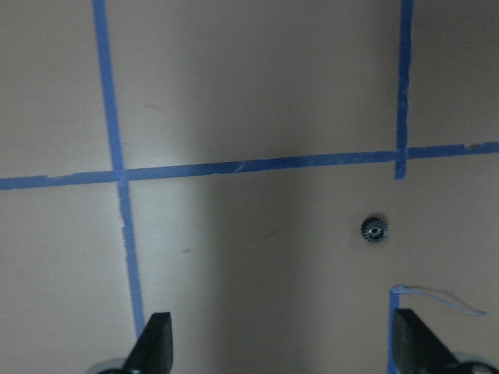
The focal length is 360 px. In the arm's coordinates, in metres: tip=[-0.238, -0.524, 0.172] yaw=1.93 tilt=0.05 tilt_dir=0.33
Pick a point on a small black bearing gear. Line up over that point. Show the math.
Small black bearing gear: pixel (375, 227)
Where the gripper would land: (266, 222)
Gap right in the picture ≈ 0.097 m
Gap up in the picture ≈ -0.006 m
Picture right, in the arm's axes = (cos(yaw), sin(yaw)) = (cos(1.93), sin(1.93)) = (-0.352, 0.936)
Picture up, in the arm's axes = (-sin(yaw), cos(yaw)) = (-0.936, -0.352)
Move = gap right × picture right + gap up × picture up = 0.097 × (-0.352, 0.936) + (-0.006) × (-0.936, -0.352) = (-0.029, 0.093) m
Target = tip + move = (-0.238, -0.524) + (-0.029, 0.093) = (-0.267, -0.431) m
Distance to move = √((-0.029)² + 0.093²) = 0.097 m
Lined up already (within 0.02 m)? 0.097 ≥ 0.02, so no
